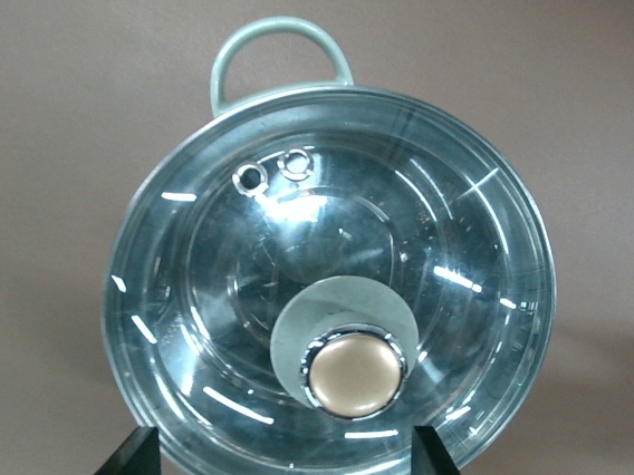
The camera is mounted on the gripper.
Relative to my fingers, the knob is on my right.
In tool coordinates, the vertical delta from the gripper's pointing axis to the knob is 0.9 inches up.
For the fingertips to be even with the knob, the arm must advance 0.4 inches.
